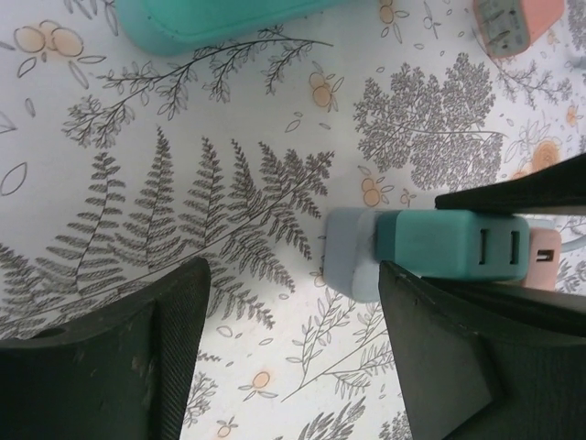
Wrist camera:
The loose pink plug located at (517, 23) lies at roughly 20.7 cm from the camera.
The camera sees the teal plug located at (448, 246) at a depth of 12.7 cm.
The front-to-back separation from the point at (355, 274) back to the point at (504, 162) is 9.0 cm.
